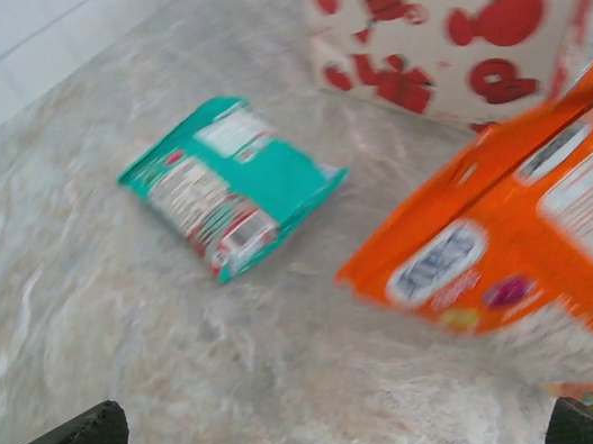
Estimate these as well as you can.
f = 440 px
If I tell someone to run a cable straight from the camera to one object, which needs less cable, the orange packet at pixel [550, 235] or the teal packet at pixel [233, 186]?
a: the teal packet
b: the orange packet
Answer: b
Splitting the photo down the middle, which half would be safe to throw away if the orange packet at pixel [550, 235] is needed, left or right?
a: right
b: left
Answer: b
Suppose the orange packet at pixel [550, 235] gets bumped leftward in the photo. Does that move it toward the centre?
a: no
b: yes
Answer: b
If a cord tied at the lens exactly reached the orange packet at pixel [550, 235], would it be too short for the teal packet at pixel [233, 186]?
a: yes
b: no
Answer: a
